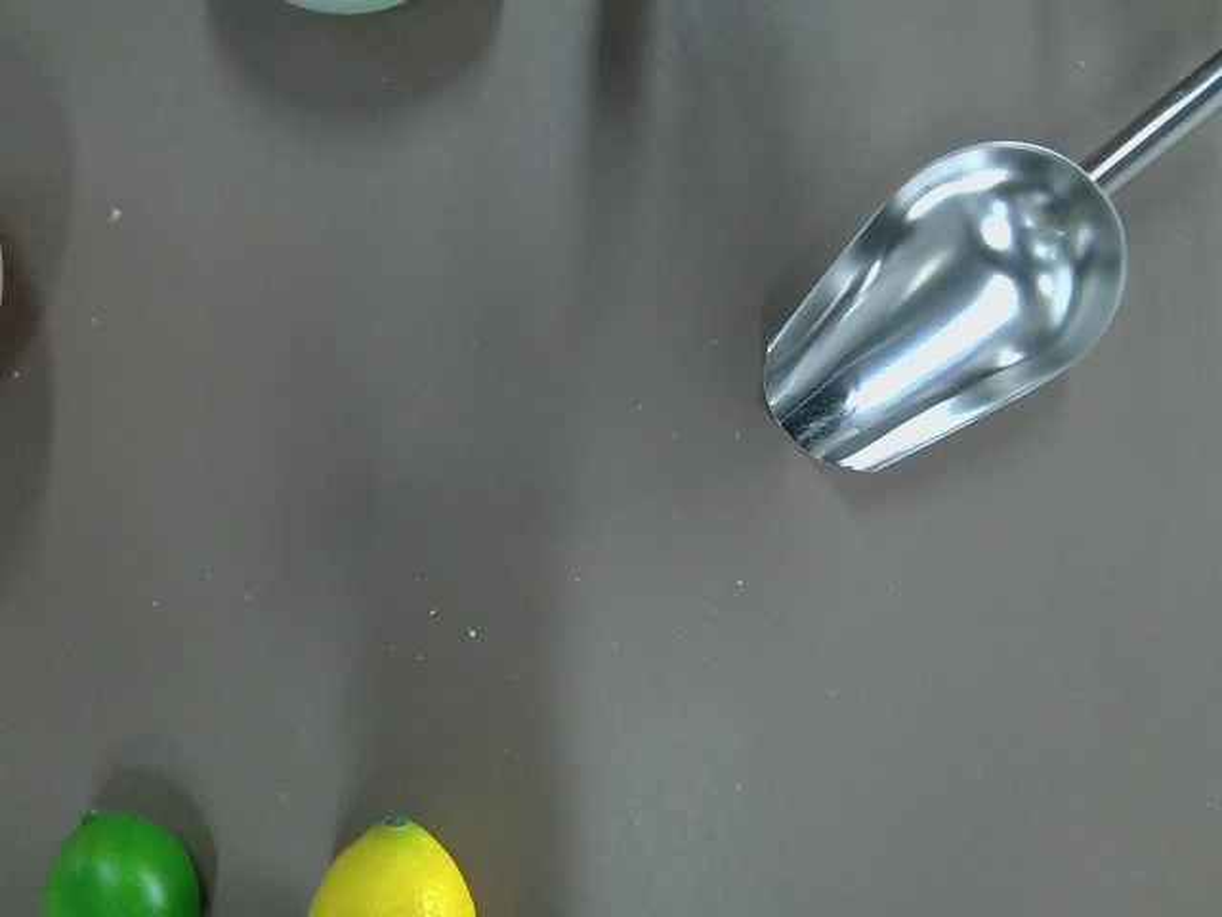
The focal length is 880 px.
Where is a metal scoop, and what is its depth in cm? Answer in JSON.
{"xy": [982, 281], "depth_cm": 36.2}
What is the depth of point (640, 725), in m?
0.383
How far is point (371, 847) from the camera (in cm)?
34.8
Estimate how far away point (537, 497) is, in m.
0.388
